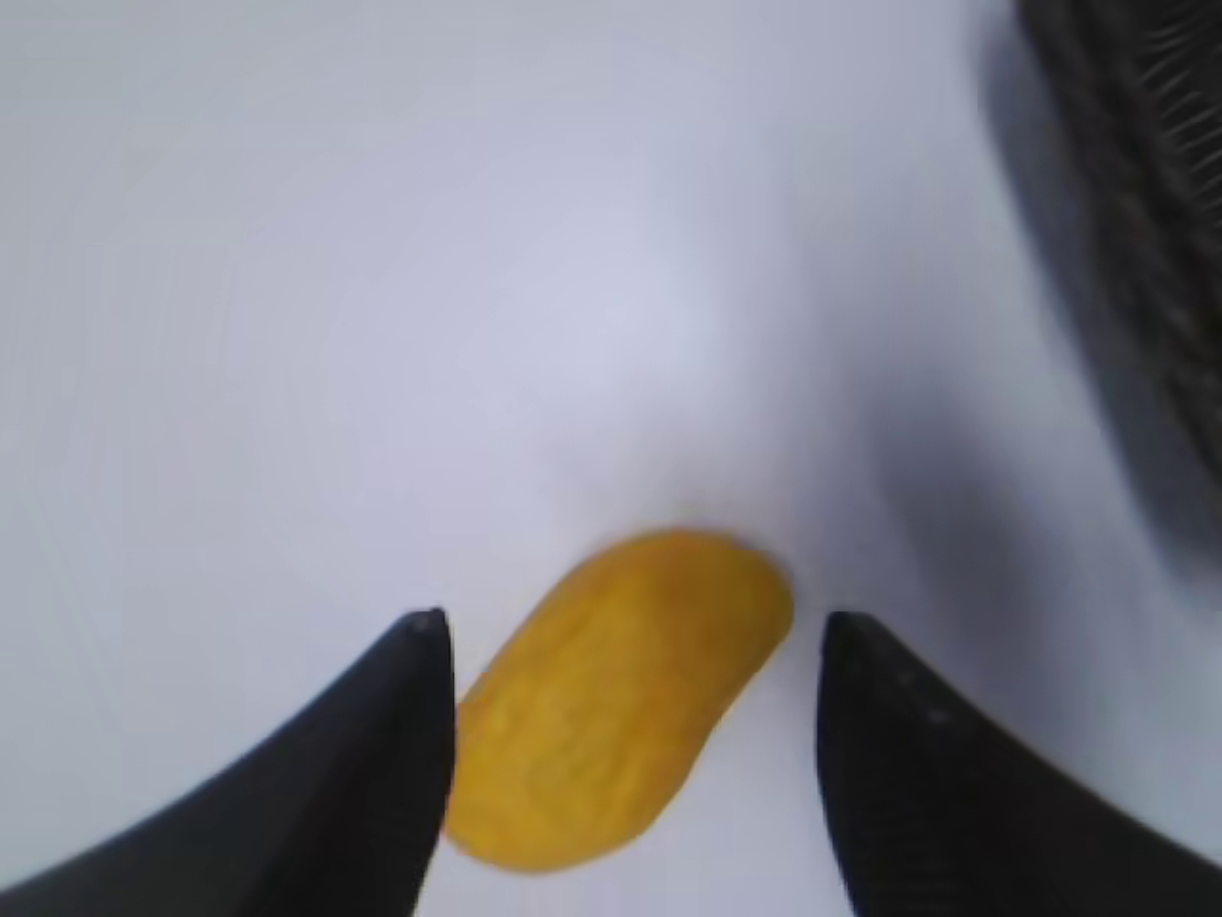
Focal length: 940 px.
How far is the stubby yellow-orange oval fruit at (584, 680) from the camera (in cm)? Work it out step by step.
Real span ≈ 5.9 cm
Edge pixels: (518, 629), (693, 765)
Span in pixels = √((693 − 518)² + (765 − 629)²) = 222 px
Depth = focal length × real span ÷ span in pixels = 940 × 5.9 ÷ 222 = 25.0 cm
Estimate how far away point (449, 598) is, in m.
0.280
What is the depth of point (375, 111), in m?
0.280
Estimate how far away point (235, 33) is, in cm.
28.3
